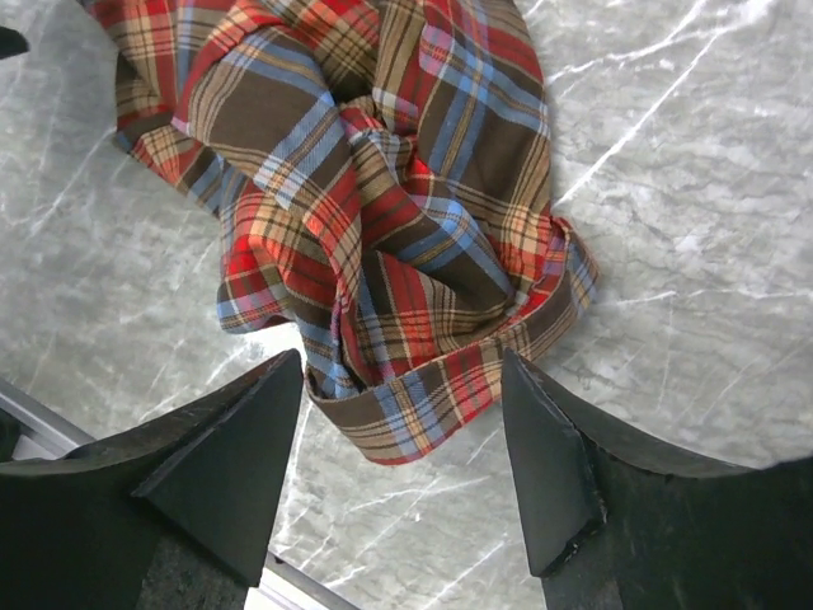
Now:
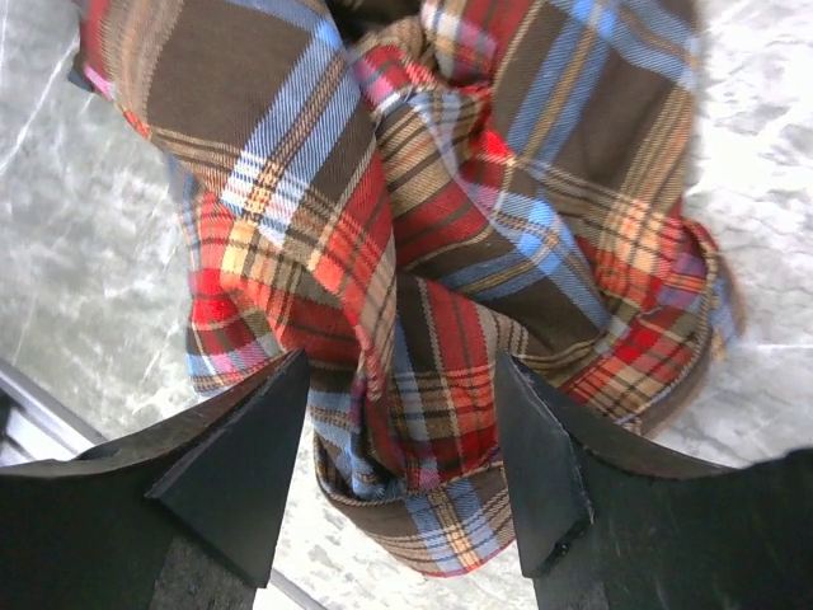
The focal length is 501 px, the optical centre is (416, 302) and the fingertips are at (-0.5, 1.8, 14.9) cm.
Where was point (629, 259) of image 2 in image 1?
[520, 245]
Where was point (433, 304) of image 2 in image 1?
[388, 268]
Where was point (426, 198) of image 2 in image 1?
[381, 194]
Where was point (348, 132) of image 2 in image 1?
[334, 151]
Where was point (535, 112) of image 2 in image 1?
[444, 147]
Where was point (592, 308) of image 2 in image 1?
[499, 277]
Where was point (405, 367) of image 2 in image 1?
[370, 312]
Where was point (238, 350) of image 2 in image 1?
[256, 293]
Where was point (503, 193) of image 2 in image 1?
[429, 197]
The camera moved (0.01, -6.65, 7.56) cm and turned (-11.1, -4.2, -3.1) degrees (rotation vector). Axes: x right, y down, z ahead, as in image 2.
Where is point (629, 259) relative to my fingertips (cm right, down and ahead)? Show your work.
In image 1: (520, 245)
Lens distortion: small
Without the rotation = (520, 245) rotated by (11.1, 4.2, 3.1) degrees = (570, 148)
Disparity in y = 148 - 259 = -111 px
Pixels from centre = 148 - 302 = -154 px
Depth = (focal length * move down - pixels from centre * move ahead) / disparity = (501 * (-6.65) - (-154) * 7.56) / (-111) = (-3331.65 - (-1164.24)) / (-111) = -2167.41 / (-111) = 19.5 cm
Right of the camera = (x - centre x) * depth / focal length = (629 - 416) * 19.5 / 501 = 8.3 cm
Down from the camera = (y - centre y) * depth / focal length = (259 - 302) * 19.5 / 501 = -1.7 cm
Offset = (right, down, depth) - fingertips = (8.3, -1.7, 19.5) - (-0.5, 1.8, 14.9) = (8.8, -3.5, 4.6) cm
Would the fingertips close on that exact spot? no
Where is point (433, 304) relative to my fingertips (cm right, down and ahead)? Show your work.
In image 1: (388, 268)
Lens distortion: small
Without the rotation = (388, 268) rotated by (11.1, 4.2, 3.1) degrees = (429, 168)
Disparity in y = 168 - 304 = -136 px
Pixels from centre = 168 - 302 = -134 px
Depth = (focal length * move down - pixels from centre * move ahead) / disparity = (501 * (-6.65) - (-134) * 7.56) / (-136) = (-3331.65 - (-1013.04)) / (-136) = -2318.61 / (-136) = 17.0 cm
Right of the camera = (x - centre x) * depth / focal length = (433 - 416) * 17.0 / 501 = 0.6 cm
Down from the camera = (y - centre y) * depth / focal length = (304 - 302) * 17.0 / 501 = 0.1 cm
Offset = (right, down, depth) - fingertips = (0.6, 0.1, 17.0) - (-0.5, 1.8, 14.9) = (1.1, -1.7, 2.1) cm
Would the fingertips close on that exact spot? no
